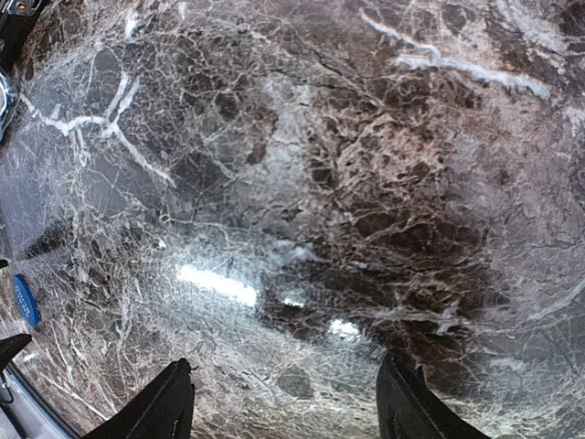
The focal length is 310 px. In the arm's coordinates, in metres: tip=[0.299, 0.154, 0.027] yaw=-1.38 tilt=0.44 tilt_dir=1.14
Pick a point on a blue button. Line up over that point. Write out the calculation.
Blue button: at (23, 296)
Going straight down, the gripper lands at: (301, 352)
Error right in the image ≈ -0.257 m
Error up in the image ≈ -0.037 m (measured in the arm's xy plane; from this camera angle, the point appears above the landing spot)
Image right, in the arm's axes = (cos(yaw), sin(yaw)) = (cos(-1.38), sin(-1.38)) = (0.190, -0.982)
Image up, in the arm's axes = (-sin(yaw), cos(yaw)) = (0.982, 0.190)
Move = error right × image right + error up × image up = -0.257 × (0.190, -0.982) + (-0.037) × (0.982, 0.190) = (-0.085, 0.245) m
Target = tip + move = (0.299, 0.154) + (-0.085, 0.245) = (0.214, 0.399) m
Length of the move = √((-0.085)² + 0.245²) = 0.259 m
Already lined up (within 0.02 m)? 0.259 ≥ 0.02, so no
